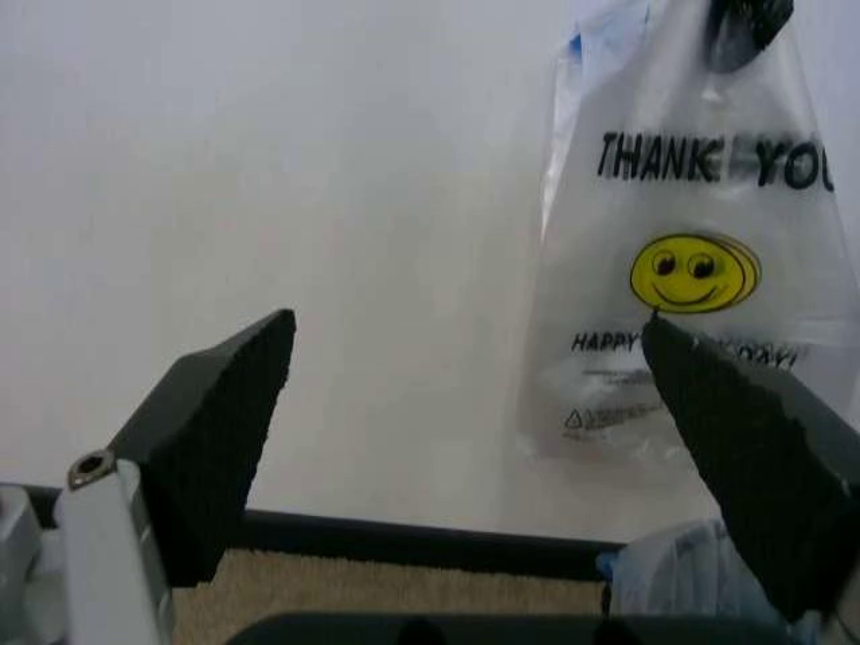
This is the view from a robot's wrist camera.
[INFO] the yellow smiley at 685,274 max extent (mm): 119
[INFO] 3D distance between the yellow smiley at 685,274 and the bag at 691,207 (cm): 4.9
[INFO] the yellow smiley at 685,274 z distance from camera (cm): 43.3
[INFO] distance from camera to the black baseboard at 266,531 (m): 0.571
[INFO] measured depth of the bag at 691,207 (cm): 42.1
